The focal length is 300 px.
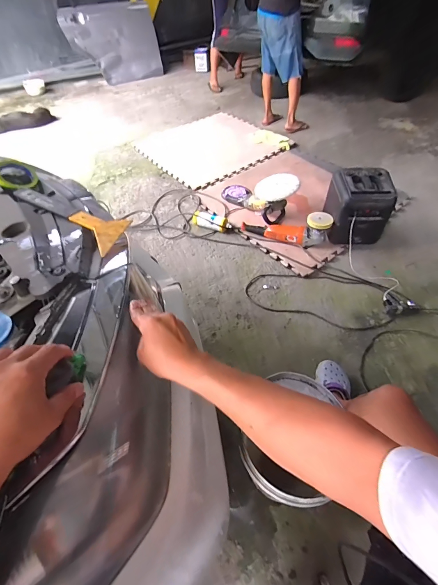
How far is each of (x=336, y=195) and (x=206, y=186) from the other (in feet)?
3.20

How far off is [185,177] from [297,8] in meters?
1.39

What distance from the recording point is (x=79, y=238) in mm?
600

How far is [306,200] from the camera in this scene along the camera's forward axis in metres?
1.89

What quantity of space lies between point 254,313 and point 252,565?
2.893ft

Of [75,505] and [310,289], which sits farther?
[310,289]

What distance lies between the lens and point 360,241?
1546mm

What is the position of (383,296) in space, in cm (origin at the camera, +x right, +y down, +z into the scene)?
(77.1, 1.8, 140.7)

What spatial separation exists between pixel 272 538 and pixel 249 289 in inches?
38.07

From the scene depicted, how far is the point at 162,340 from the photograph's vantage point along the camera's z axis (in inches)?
16.97

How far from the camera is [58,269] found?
1.702 feet

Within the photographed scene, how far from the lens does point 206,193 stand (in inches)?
80.46

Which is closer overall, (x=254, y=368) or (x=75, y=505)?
(x=75, y=505)

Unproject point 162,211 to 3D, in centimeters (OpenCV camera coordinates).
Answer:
(-37.8, -54.6, 200.4)

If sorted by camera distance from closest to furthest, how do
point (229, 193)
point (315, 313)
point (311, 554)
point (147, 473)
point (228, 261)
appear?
point (147, 473) < point (311, 554) < point (315, 313) < point (228, 261) < point (229, 193)

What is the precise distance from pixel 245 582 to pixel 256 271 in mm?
1182

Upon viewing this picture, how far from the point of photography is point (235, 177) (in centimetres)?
210.2

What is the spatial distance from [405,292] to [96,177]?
7.341ft

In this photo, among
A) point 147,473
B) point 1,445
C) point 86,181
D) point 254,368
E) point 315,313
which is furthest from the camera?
point 86,181

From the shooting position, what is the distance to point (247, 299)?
1479 mm

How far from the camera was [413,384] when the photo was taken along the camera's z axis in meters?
1.17

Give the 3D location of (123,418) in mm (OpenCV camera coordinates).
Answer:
(-140, 185, 444)

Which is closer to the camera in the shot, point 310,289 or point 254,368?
point 254,368
